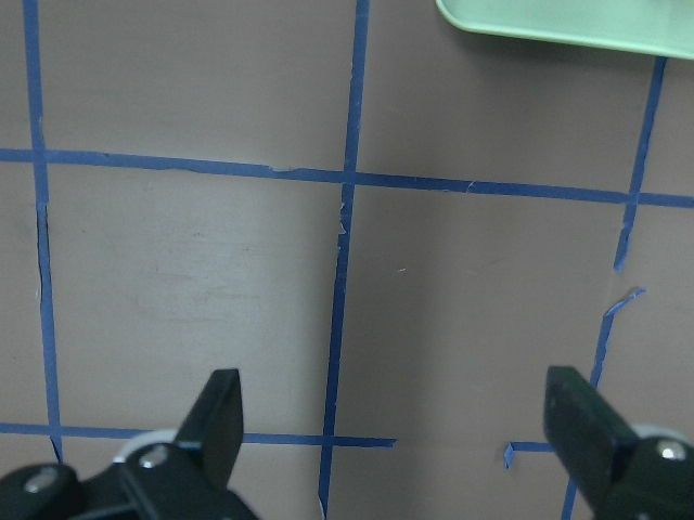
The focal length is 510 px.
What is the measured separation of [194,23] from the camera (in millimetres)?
375

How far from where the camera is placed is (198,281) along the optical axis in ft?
1.37

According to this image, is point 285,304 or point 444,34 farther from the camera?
point 285,304

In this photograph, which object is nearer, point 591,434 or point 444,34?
point 591,434

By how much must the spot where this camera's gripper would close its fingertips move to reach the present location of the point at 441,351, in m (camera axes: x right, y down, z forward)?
(0.064, 0.044, 0.288)

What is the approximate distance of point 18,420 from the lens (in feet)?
1.44

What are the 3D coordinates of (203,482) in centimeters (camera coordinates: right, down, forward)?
(-2.6, 3.9, 8.7)

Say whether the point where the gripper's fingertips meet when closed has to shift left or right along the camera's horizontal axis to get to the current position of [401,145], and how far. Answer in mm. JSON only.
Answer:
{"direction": "right", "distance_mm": 25}

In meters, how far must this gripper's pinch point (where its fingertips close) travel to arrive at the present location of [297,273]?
0.27

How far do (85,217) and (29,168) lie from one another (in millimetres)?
54

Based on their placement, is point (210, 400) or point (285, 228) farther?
point (285, 228)

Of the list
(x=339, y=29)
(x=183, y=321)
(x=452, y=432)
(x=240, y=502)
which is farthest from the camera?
(x=452, y=432)

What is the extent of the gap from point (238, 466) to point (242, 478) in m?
0.01

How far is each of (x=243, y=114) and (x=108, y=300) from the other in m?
0.19

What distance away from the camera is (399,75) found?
392 mm

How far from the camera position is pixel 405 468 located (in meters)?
0.47

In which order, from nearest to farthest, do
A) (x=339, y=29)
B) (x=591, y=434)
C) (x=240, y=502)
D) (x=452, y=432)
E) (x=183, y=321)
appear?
(x=240, y=502)
(x=591, y=434)
(x=339, y=29)
(x=183, y=321)
(x=452, y=432)

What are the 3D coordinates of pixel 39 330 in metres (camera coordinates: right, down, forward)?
(-0.263, 0.061, 0.421)

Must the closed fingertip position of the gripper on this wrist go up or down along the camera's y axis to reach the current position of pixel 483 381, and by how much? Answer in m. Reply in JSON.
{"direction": "down", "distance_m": 0.073}

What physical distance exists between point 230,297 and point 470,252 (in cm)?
20.4

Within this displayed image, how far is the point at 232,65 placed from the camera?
15.08 inches

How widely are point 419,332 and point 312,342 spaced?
0.09 meters

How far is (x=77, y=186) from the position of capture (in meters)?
0.40

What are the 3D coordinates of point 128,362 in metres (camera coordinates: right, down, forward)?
(-0.193, 0.089, 0.431)

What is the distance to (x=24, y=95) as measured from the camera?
0.38 metres

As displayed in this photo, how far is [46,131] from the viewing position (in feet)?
1.26

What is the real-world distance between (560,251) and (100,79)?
391mm
